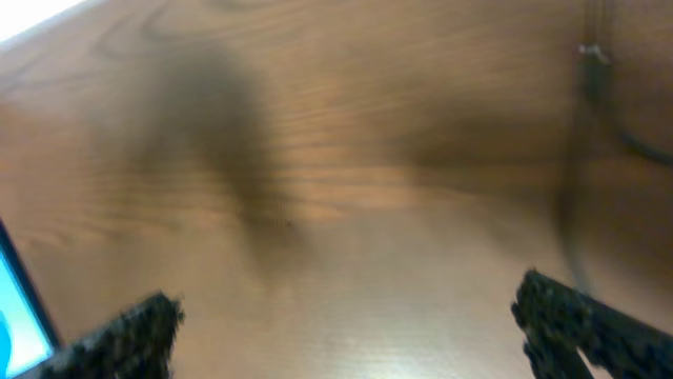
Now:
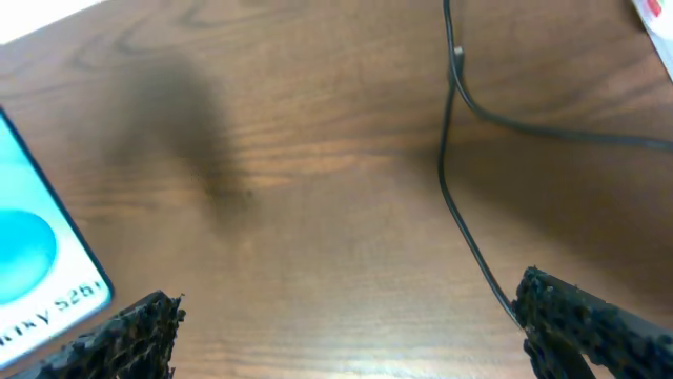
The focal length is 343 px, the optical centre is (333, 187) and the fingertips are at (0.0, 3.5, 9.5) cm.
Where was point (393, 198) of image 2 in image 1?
[485, 253]
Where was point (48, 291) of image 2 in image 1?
out of view
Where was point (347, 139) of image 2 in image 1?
[423, 167]
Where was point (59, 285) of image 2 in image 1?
out of view
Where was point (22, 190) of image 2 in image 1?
out of view
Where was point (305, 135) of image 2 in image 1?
[364, 155]
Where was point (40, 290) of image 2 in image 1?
out of view
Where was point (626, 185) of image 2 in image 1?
out of view
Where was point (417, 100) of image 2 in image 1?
[525, 122]
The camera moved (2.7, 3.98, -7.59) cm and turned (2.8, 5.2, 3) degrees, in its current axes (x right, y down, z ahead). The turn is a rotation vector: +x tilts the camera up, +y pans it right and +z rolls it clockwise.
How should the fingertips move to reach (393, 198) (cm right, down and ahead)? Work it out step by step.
Same point in image 1: (485, 253)
Lens distortion: small
With the camera's turn undone = (485, 253) rotated by (-2.8, -5.2, -3) degrees = (454, 261)
Shift in y = 261 − 198 = 63 px
Pixels from centre = 261 − 187 = 74 px
Depth = (focal length × move down − pixels from centre × move ahead) ÷ shift = (343 × 3.98 − 74 × (-7.59)) ÷ 63 = (1365.14 − (-561.66)) ÷ 63 = 1926.8 ÷ 63 = 30.6 cm
Right of the camera = (x − centre x) × depth ÷ focal length = (393 − 333) × 30.6 ÷ 343 = 5.4 cm
Down from the camera = (y − centre y) × depth ÷ focal length = (198 − 187) × 30.6 ÷ 343 = 1.0 cm
From the fingertips = (right, down, depth) − fingertips = (5.4, 1.0, 30.6) − (0.0, 3.5, 9.5) = (5.4, -2.5, 21.1) cm
Would the fingertips close on that exact spot? no
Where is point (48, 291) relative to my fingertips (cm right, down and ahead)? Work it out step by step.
Same point in image 1: out of view, so can't triangulate
Depth by eye ≈ 20.1 cm
Right of the camera ≈ -16.9 cm
Down from the camera ≈ 6.1 cm
From the fingertips = (right, down, depth) − fingertips = (-16.9, 6.1, 20.1) − (0.0, 3.5, 9.5) = (-16.9, 2.6, 10.6) cm
Would the fingertips close on that exact spot? no
